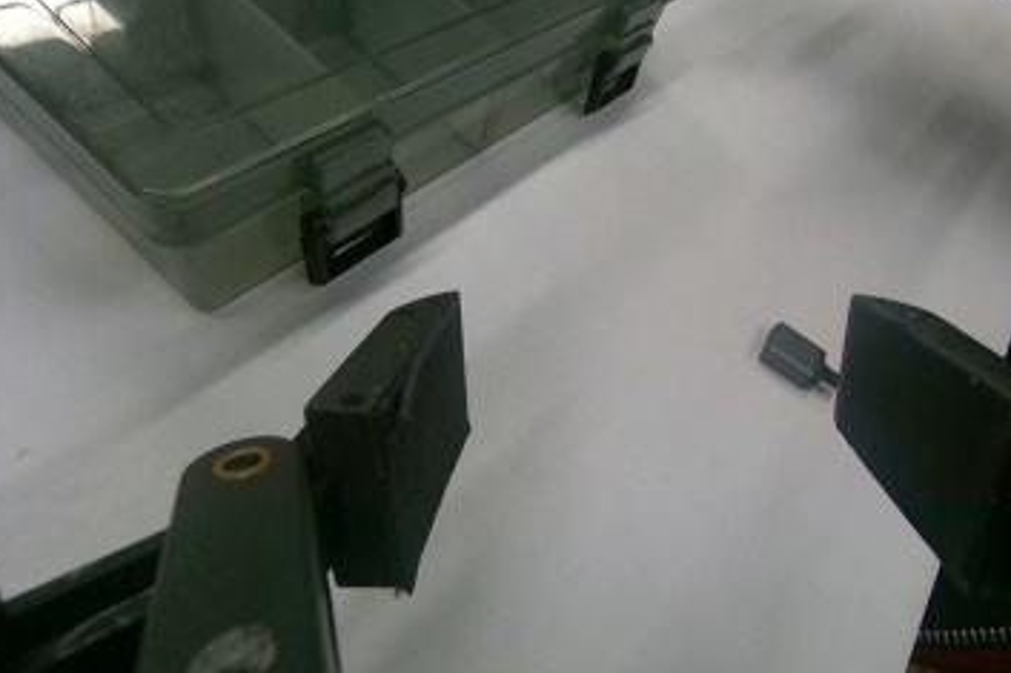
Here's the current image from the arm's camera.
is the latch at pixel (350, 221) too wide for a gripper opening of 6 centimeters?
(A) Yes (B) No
(B)
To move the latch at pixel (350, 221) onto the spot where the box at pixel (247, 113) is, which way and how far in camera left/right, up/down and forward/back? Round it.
left: 1 centimeter, up: 2 centimeters and back: 2 centimeters
